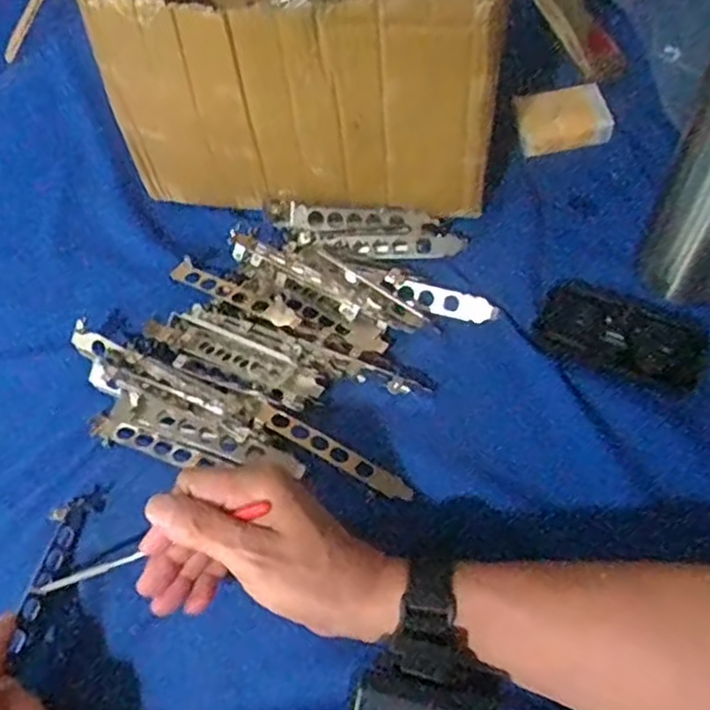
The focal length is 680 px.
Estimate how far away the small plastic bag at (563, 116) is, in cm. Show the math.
Edges: (517, 129), (610, 111)
Actual size ≈ 8.1 cm
Apparent size = √((610 − 517)² + (129 − 111)²) = 95 px
Depth = focal length × actual size ÷ apparent size = 680 × 8.1 ÷ 95 = 58.0 cm
